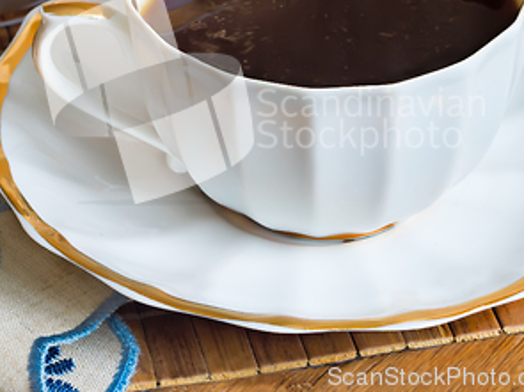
Tell me the distance between the point at column 73, row 66 and the black coffee located at column 338, row 4. A rough figure will do. -> 7 cm.
Tell me the distance from the camera to the point at column 41, row 142. A rough figure will do. -> 32 cm.
What depth would a depth sensor at the camera report for the white saucer located at column 368, row 277? A rough figure will do. -> 29 cm.
The cup handle located at column 86, row 75 vs the point at column 288, row 144, which is nearer the lens? -> The point at column 288, row 144.
What's the camera's distance to the white coffee cup located at column 272, row 112? A rough figure will do. -> 27 cm.
What's the camera depth reading for the point at column 128, row 89? A rough figure will do. -> 32 cm.
How far is it from the cup handle located at column 86, row 75 over to the white saucer located at column 368, row 277? A rough figure will do. -> 9 cm.
